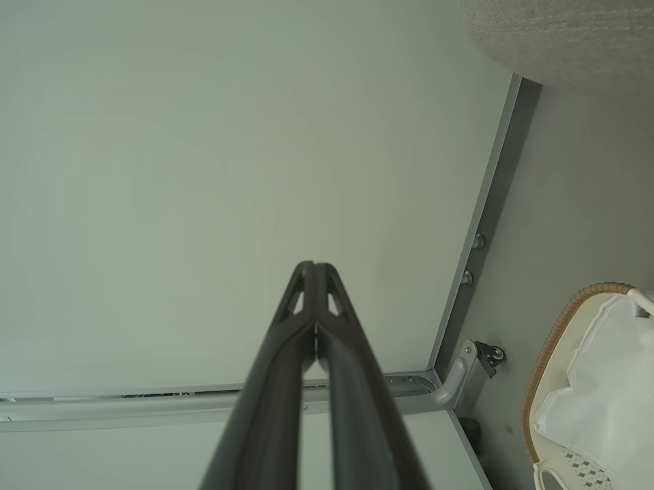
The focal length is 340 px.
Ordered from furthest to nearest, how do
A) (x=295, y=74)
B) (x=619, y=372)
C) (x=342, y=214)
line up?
(x=342, y=214) > (x=295, y=74) > (x=619, y=372)

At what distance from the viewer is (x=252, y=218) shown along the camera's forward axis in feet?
2.14

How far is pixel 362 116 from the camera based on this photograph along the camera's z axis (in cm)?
59.1

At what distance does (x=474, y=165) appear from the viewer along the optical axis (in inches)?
26.13

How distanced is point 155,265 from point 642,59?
724mm

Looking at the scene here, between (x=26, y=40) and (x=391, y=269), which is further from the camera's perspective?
(x=391, y=269)

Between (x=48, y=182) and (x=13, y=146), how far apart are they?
74 mm

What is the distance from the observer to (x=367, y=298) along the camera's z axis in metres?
0.80

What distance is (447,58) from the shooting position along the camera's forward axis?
0.56 metres

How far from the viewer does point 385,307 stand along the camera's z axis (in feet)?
2.69

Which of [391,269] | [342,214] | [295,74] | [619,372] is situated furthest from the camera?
[391,269]

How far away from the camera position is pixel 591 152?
0.53 meters

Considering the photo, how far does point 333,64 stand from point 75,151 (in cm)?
45.9

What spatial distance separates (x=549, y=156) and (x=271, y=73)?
1.672 feet

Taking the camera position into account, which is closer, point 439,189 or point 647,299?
point 647,299

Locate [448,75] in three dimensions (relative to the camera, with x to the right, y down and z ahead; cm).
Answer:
(20.6, -28.8, 57.6)

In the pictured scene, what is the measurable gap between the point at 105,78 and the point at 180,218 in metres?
0.26

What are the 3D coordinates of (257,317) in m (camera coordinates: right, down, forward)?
(-0.162, 0.170, 0.772)

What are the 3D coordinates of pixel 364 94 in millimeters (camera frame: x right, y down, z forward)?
(63, -257, 574)

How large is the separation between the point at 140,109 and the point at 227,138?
5.76 inches

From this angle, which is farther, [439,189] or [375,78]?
[439,189]

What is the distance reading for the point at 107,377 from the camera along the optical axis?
800mm

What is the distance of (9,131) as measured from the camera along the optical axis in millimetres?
496
